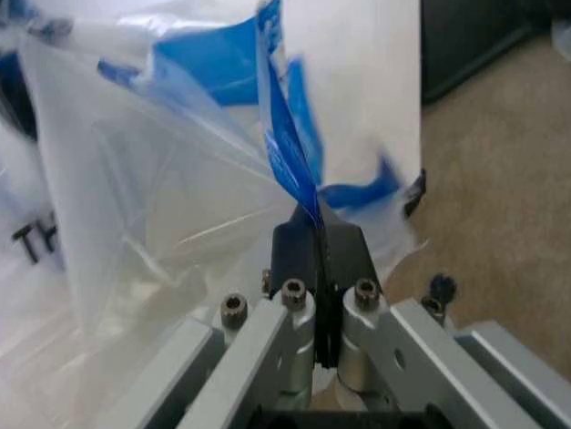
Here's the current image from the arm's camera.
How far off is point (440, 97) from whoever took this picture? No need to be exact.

35 inches

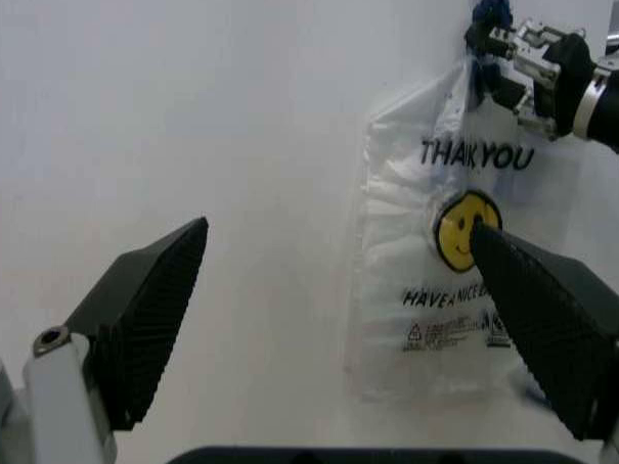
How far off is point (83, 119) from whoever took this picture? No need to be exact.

17 inches

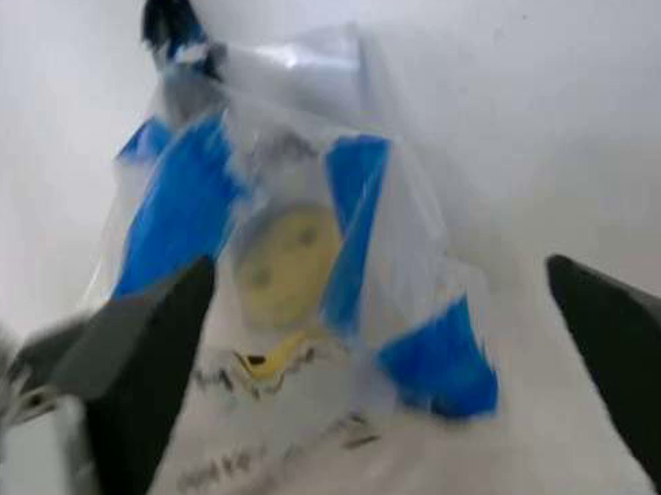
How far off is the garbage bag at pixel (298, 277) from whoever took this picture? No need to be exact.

17 inches

